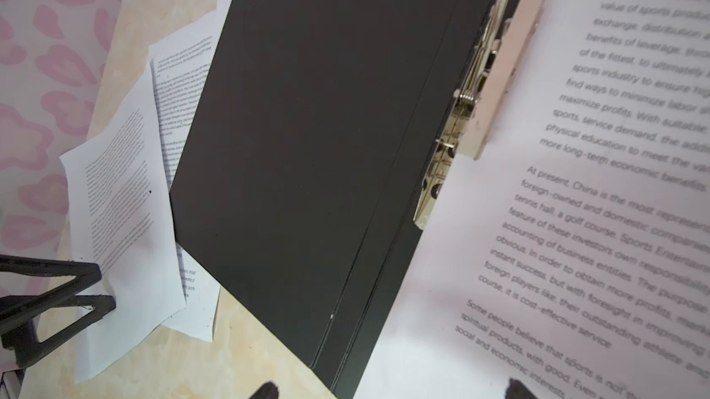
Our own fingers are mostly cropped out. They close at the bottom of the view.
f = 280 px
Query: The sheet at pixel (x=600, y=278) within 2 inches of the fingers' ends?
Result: no
